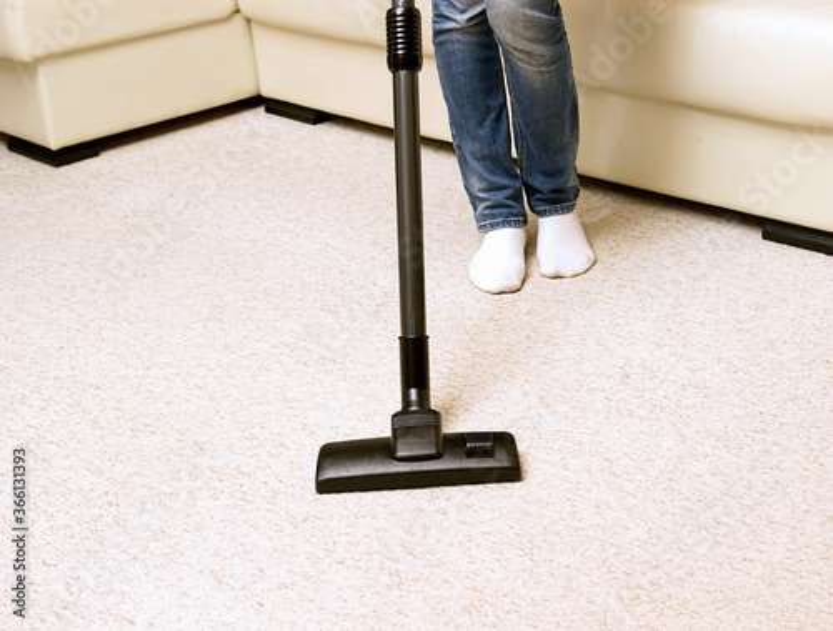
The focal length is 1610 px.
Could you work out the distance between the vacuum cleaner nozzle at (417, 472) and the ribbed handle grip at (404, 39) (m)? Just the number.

0.57

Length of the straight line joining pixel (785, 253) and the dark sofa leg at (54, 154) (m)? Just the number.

1.50

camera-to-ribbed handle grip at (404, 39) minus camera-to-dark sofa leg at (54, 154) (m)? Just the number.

-1.18

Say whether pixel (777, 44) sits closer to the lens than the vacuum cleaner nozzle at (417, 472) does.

no

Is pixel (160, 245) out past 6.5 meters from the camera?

no

